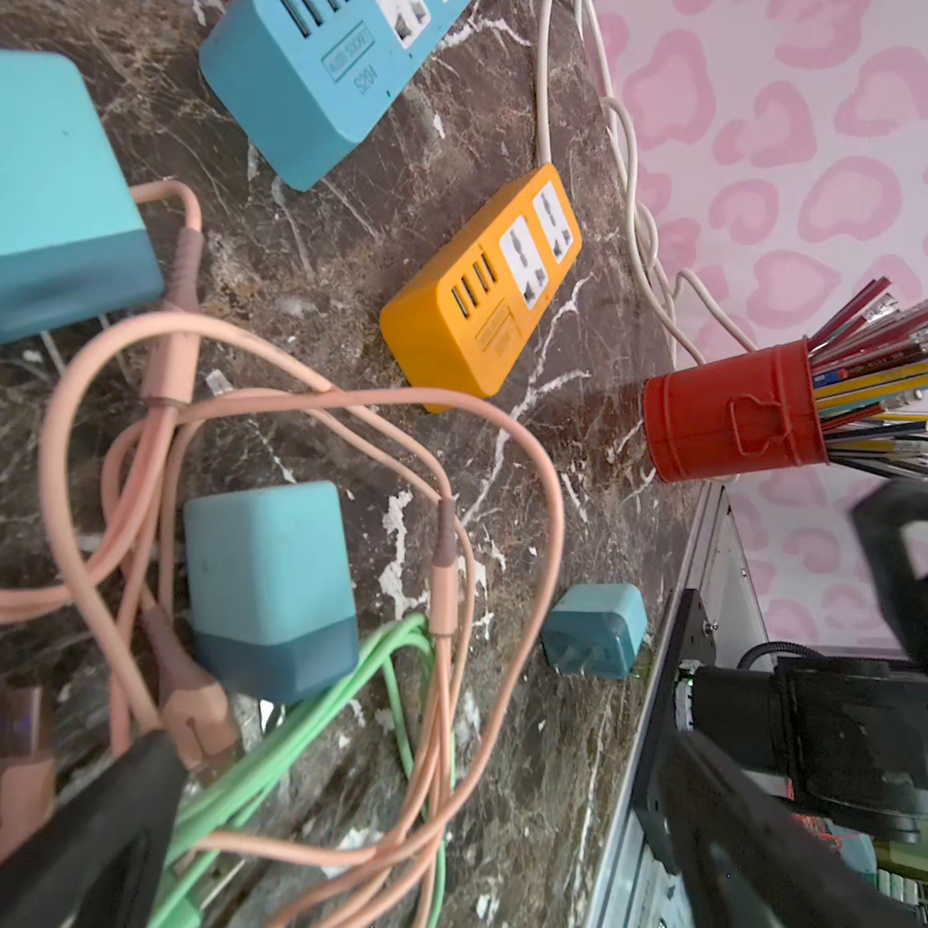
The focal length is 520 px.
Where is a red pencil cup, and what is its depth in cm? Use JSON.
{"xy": [728, 414], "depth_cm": 39.8}
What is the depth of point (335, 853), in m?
0.138
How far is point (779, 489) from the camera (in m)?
0.601
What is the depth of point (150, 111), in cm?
15.1
